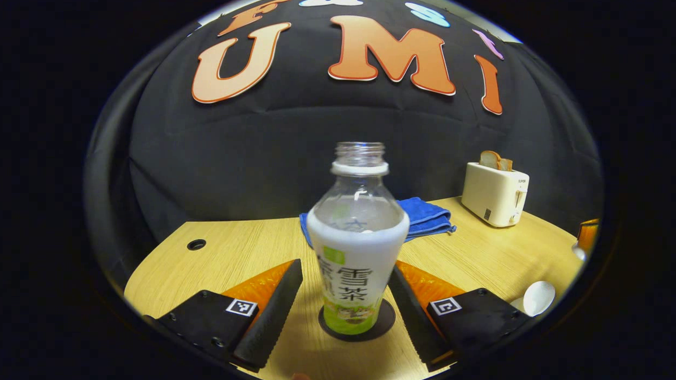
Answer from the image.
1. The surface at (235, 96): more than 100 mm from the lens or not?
yep
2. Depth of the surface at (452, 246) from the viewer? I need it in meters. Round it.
0.25 m
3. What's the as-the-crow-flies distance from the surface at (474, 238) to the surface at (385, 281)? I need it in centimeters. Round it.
29 cm
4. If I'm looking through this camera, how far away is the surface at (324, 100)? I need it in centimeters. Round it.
37 cm
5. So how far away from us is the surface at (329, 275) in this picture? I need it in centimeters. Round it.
10 cm
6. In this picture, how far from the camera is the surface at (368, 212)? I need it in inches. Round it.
3 in
